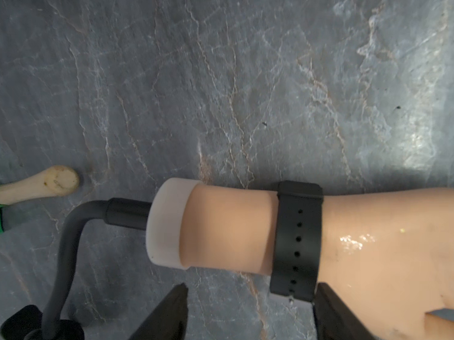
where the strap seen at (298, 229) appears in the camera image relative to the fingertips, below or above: above
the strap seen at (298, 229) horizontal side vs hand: right
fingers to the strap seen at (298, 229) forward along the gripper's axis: 16 millimeters
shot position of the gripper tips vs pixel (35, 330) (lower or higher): higher
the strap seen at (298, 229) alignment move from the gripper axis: 25 millimeters right; 23 millimeters up
